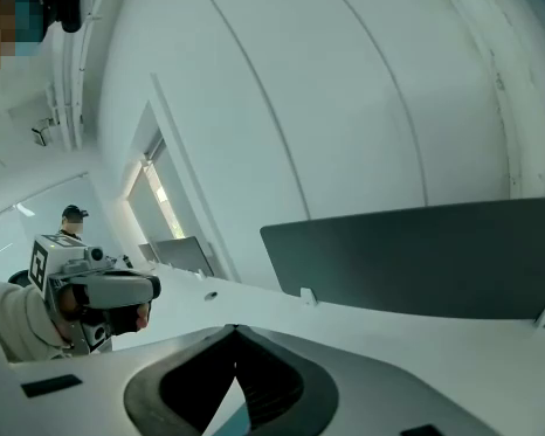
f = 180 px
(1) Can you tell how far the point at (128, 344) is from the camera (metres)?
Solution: 0.406 metres.
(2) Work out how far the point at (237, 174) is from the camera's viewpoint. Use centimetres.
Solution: 61.4 centimetres.
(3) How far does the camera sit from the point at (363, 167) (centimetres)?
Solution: 40.6 centimetres.
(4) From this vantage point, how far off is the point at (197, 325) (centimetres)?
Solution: 46.4 centimetres.
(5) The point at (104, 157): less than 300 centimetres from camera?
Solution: Yes.
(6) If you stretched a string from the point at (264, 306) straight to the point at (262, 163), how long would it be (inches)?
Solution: 17.2 inches.
